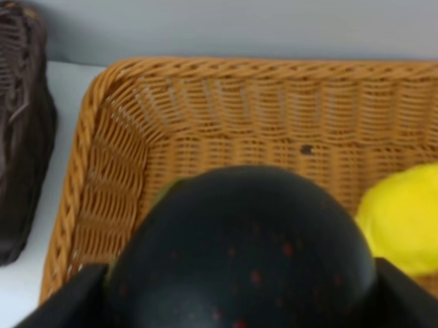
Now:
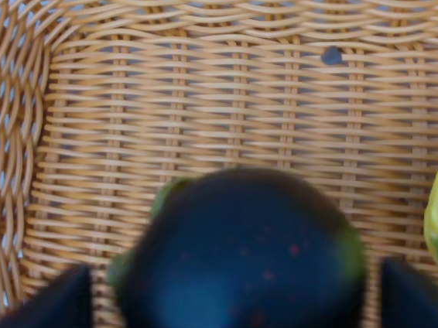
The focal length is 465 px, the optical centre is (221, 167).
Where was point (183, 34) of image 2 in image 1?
[223, 137]
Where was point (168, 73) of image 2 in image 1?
[214, 158]
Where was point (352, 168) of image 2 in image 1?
hidden
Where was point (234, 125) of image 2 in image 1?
hidden
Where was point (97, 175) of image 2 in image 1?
hidden
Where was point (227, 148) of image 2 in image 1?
hidden
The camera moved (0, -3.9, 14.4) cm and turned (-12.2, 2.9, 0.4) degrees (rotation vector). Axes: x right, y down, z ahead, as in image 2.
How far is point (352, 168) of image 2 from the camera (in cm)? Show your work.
Same point in image 1: hidden, so can't triangulate
Depth ≈ 22.3 cm
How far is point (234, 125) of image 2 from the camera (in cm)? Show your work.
Same point in image 1: hidden, so can't triangulate
Depth ≈ 23.1 cm
